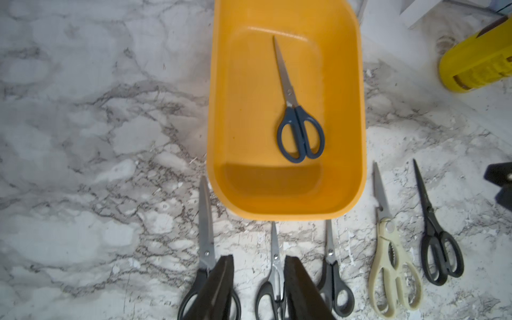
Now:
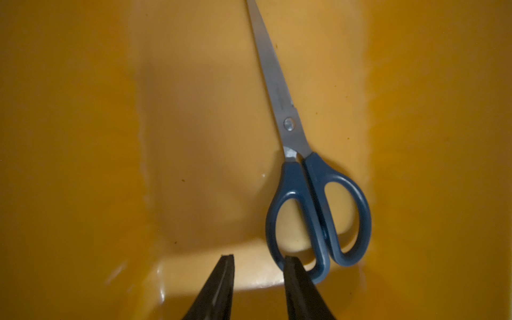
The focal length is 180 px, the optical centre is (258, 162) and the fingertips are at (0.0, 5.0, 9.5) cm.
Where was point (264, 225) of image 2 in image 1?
[276, 136]
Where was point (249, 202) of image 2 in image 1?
[269, 126]
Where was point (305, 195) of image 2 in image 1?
[295, 122]
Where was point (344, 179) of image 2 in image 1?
[313, 120]
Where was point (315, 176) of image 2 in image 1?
[300, 115]
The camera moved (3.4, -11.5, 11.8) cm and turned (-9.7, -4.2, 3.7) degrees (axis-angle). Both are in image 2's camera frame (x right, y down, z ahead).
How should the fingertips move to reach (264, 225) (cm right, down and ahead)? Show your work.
In image 1: (276, 136)
Lens distortion: small
With the camera's turn undone = (276, 136) rotated by (9.7, 4.2, -3.7) degrees = (288, 102)
Shift in y = 102 - 225 = -123 px
Pixels from centre = 102 - 162 = -60 px
Depth = (focal length · move down - pixels from centre · move ahead) / shift = (180 · (-11.5) - (-60) · 11.8) / (-123) = (-2070 - (-708)) / (-123) = -1362 / (-123) = 11.1 cm
Right of the camera ≈ 0.4 cm
Down from the camera ≈ 3.6 cm
From the fingertips = (right, down, depth) - fingertips = (0.4, 3.6, 11.1) - (0.0, 5.0, 9.5) = (0.4, -1.4, 1.6) cm
Between the fingers? no
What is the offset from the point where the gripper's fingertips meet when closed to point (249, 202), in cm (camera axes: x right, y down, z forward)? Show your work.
In image 1: (269, 126)
Lens distortion: small
With the camera's turn undone = (269, 126) rotated by (9.7, 4.2, -3.7) degrees = (280, 91)
Shift in y = 91 - 202 = -111 px
Pixels from centre = 91 - 162 = -71 px
Depth = (focal length · move down - pixels from centre · move ahead) / shift = (180 · (-11.5) - (-71) · 11.8) / (-111) = (-2070 - (-837.8)) / (-111) = -1232.2 / (-111) = 11.1 cm
Right of the camera ≈ -0.6 cm
Down from the camera ≈ 2.3 cm
From the fingertips = (right, down, depth) - fingertips = (-0.6, 2.3, 11.1) - (0.0, 5.0, 9.5) = (-0.6, -2.7, 1.6) cm
Between the fingers? no
